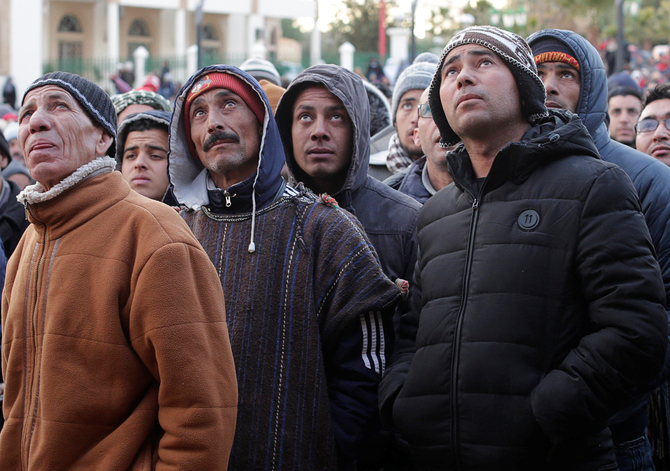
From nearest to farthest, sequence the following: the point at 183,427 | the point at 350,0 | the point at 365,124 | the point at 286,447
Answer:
the point at 183,427, the point at 286,447, the point at 365,124, the point at 350,0

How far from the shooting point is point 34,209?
294cm

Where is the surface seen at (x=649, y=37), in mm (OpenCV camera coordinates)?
(14180, -8986, 46844)

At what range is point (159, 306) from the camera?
2762mm

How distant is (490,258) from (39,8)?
31.7 m

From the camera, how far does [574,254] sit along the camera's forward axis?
296 cm

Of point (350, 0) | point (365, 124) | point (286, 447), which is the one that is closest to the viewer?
point (286, 447)

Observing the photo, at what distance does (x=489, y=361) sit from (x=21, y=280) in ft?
4.67

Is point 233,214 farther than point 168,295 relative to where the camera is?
Yes

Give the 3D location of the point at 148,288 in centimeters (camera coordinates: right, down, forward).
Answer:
(-52, 15, 278)

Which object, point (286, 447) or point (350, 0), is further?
point (350, 0)

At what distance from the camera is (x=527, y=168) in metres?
3.10

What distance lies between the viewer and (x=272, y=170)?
352 cm

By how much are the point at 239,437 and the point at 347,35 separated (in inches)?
1900

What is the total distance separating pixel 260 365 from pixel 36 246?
847mm

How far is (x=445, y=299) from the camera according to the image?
312cm

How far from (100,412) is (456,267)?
3.79 ft

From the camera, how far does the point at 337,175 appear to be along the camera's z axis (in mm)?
4029

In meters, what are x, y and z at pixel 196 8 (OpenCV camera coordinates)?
(-3.68, -6.07, 26.48)

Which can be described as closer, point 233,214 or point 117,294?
point 117,294

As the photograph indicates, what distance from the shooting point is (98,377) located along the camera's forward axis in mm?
2797

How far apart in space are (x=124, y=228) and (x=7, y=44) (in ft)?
102

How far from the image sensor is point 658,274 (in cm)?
295
